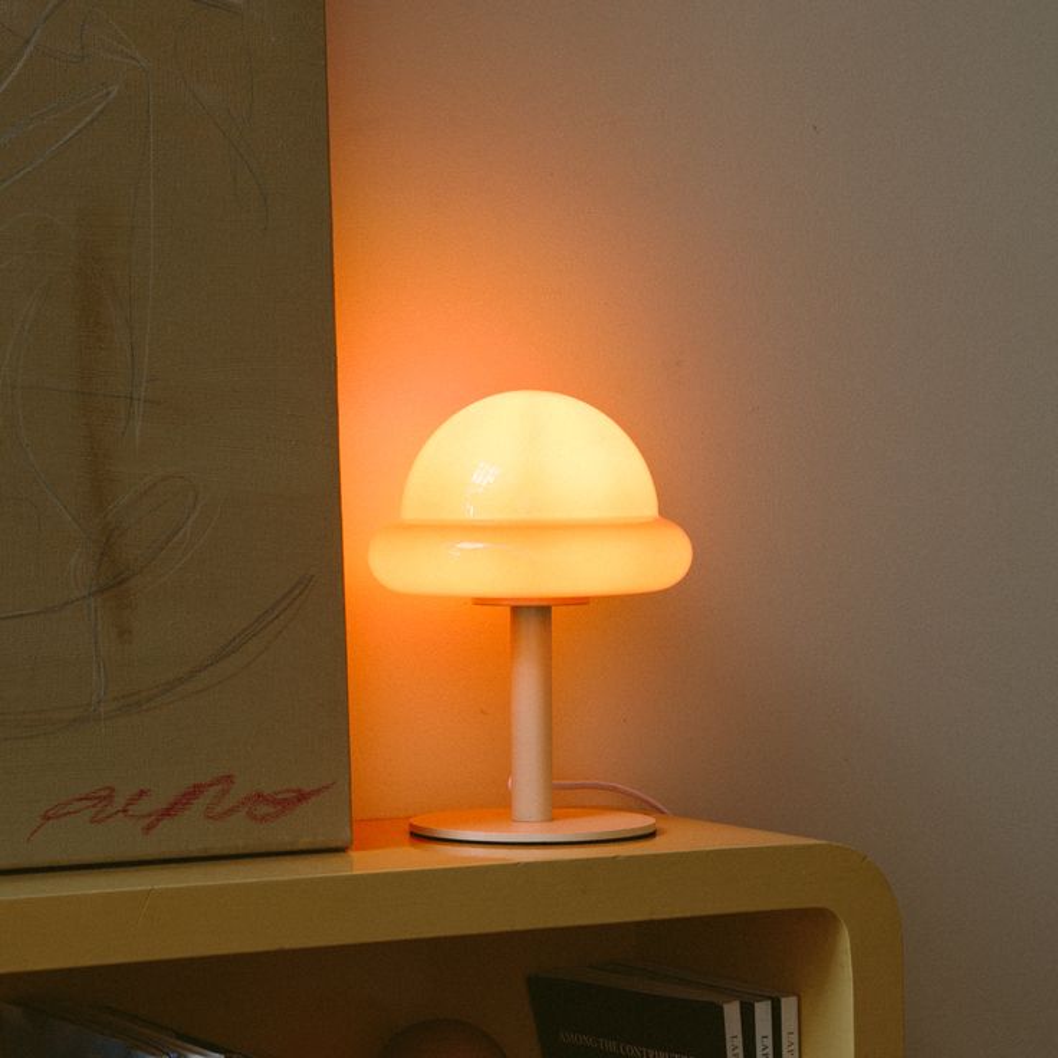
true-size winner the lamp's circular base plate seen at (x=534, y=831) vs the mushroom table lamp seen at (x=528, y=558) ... The mushroom table lamp
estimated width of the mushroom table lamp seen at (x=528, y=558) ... 0.21 metres
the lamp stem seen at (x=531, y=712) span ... 0.15 metres
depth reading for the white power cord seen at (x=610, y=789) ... 1.70 metres
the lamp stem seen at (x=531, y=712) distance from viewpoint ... 1.54 metres
